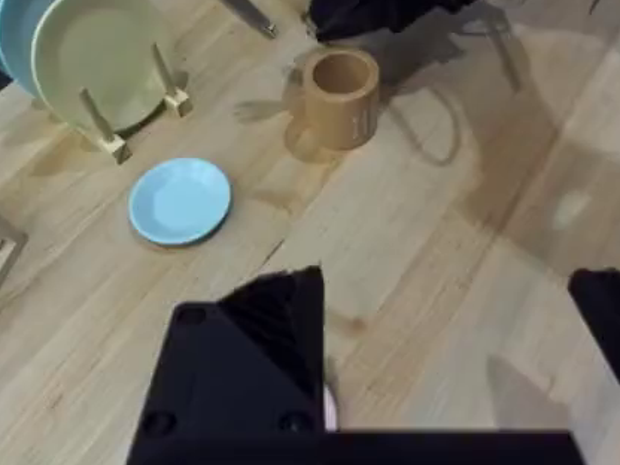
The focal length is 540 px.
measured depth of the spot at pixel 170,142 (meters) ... 0.470
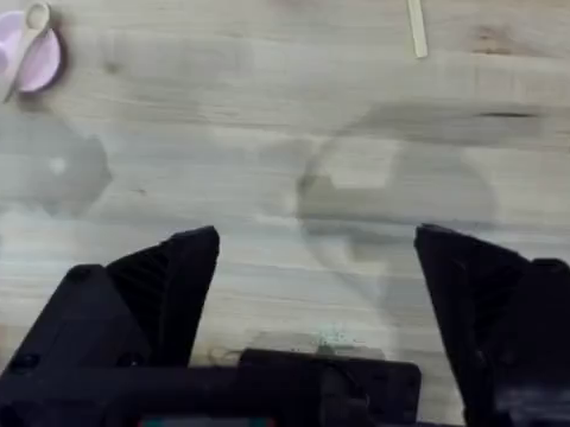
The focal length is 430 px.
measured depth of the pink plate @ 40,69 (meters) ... 0.462
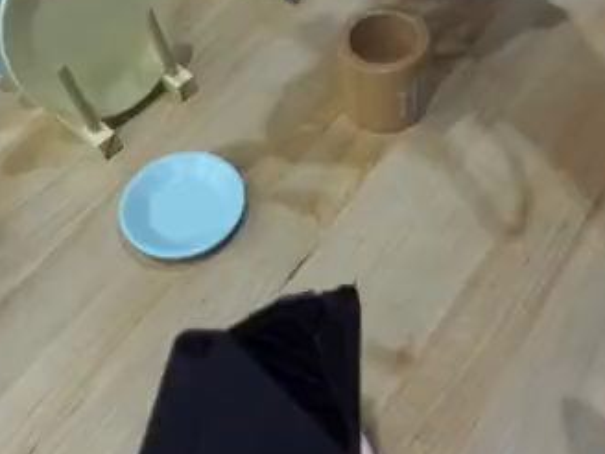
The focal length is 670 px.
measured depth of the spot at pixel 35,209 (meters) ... 0.456
